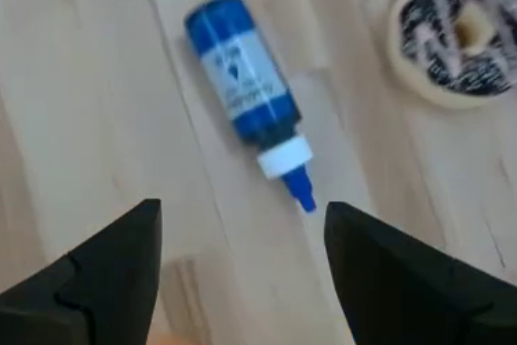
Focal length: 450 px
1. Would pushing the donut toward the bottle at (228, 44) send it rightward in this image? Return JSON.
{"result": "no"}
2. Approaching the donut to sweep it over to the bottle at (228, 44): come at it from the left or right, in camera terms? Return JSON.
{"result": "right"}
